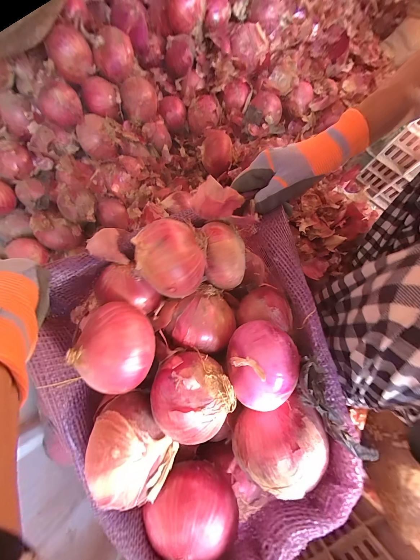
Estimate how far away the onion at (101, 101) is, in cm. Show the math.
Opposite edges: (100, 77), (100, 116)
True size ≈ 8.1 cm
Apparent size = 116 - 77 = 39 px
Focal length ≈ 230 px
Depth = focal length × true size / apparent size = 230 × 8.1 / 39 = 47.8 cm
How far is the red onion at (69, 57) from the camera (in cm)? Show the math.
Opposite edges: (53, 27), (86, 78)
True size ≈ 11.0 cm
Apparent size = √((86 - 53)² + (78 - 27)²) = 61 px
Depth = focal length × true size / apparent size = 230 × 11.0 / 61 = 41.5 cm
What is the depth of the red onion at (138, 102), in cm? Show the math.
Opposite edges: (139, 75), (139, 123)
True size ≈ 10.3 cm
Apparent size = 123 - 75 = 48 px
Depth = focal length × true size / apparent size = 230 × 10.3 / 48 = 49.4 cm
